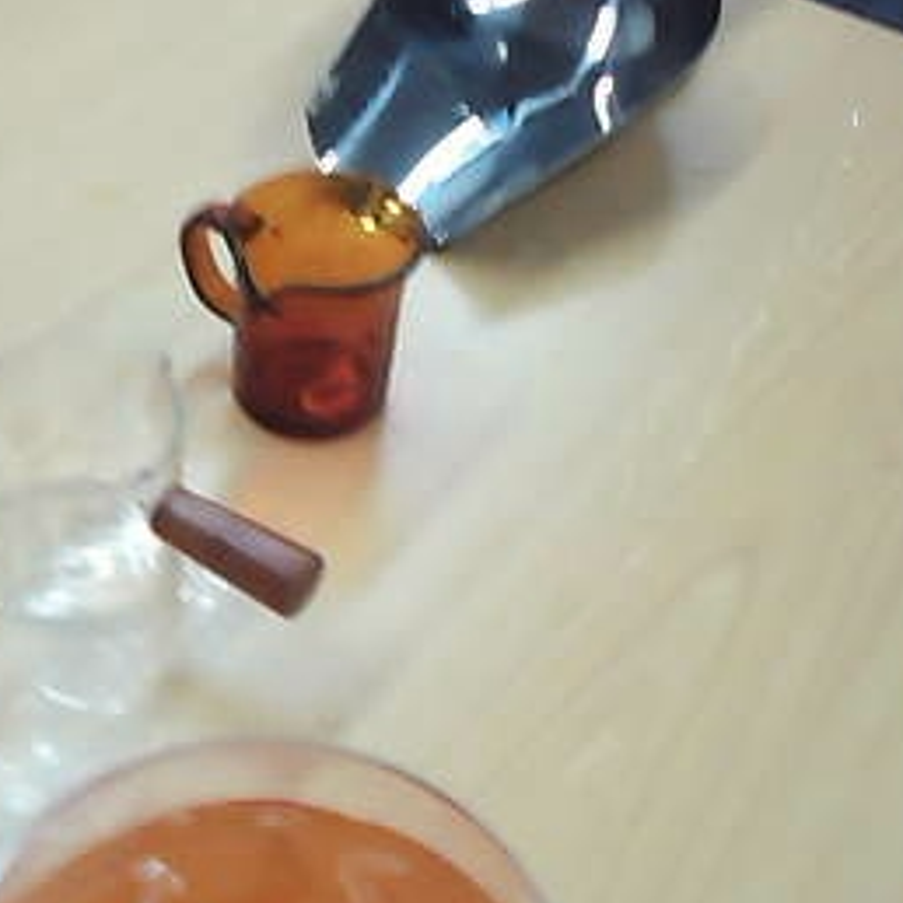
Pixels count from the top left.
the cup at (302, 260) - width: 6 centimetres
